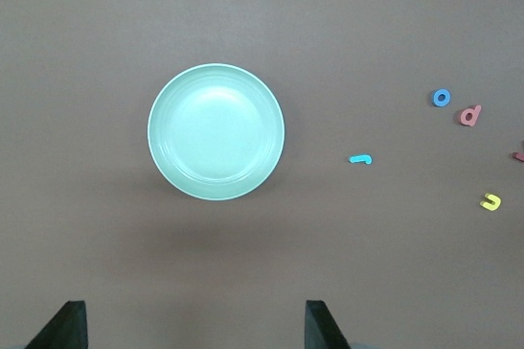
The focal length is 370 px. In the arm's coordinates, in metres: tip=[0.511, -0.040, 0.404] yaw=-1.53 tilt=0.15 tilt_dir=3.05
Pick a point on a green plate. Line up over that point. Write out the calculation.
Green plate: at (216, 119)
Spot straight below the gripper: (218, 148)
Offset right in the image ≈ -0.002 m
Offset up in the image ≈ 0.043 m
Image right, in the arm's axes = (cos(yaw), sin(yaw)) = (cos(-1.53), sin(-1.53)) = (0.041, -0.999)
Image up, in the arm's axes = (-sin(yaw), cos(yaw)) = (0.999, 0.041)
Move = offset right · image right + offset up · image up = -0.002 · (0.041, -0.999) + 0.043 · (0.999, 0.041) = (0.043, 0.004) m
New position = tip + move = (0.511, -0.040) + (0.043, 0.004) = (0.554, -0.036) m
Length of the move = √(0.043² + 0.004²) = 0.043 m
Lined up already (within 0.02 m)? 0.043 ≥ 0.02, so no
